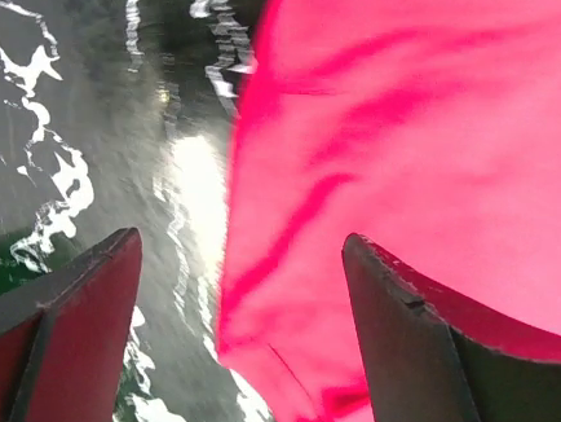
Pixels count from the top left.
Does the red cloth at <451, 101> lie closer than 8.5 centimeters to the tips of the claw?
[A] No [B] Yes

A

